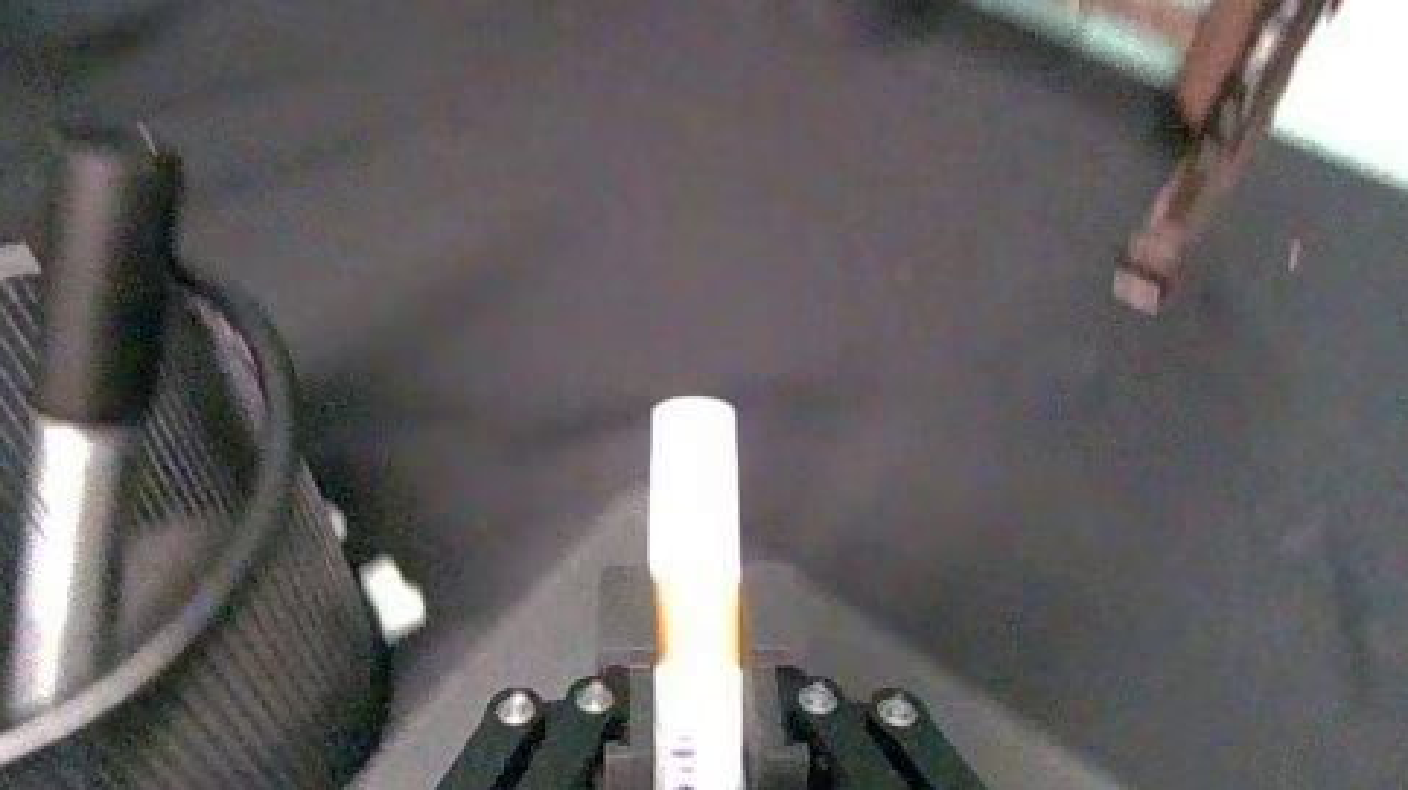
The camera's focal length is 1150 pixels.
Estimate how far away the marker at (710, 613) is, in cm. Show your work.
Real span ≈ 1.1 cm
Opposite edges: (654, 614), (742, 613)
Span in the image = √((742 - 654)² + (614 - 613)²) = 88 px
Depth = focal length × real span / span in the image = 1150 × 1.1 / 88 = 14.4 cm
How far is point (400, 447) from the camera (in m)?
0.279
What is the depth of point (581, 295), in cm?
31.4
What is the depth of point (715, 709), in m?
0.143
